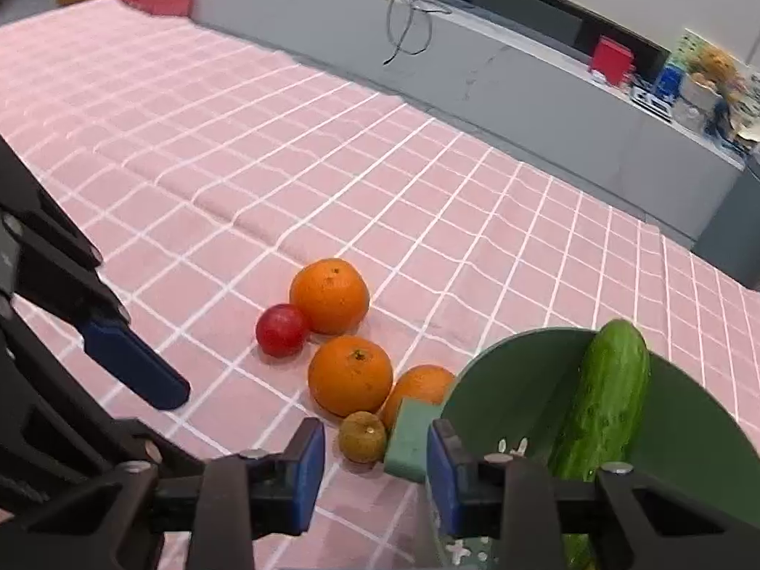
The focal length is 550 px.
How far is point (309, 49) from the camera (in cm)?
175.3
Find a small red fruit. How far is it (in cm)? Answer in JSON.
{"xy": [282, 329], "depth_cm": 29.2}
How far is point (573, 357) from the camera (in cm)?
26.0
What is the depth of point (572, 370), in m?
0.262
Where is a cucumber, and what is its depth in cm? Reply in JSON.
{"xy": [605, 414], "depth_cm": 22.3}
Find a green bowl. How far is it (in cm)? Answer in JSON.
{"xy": [512, 395], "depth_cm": 26.1}
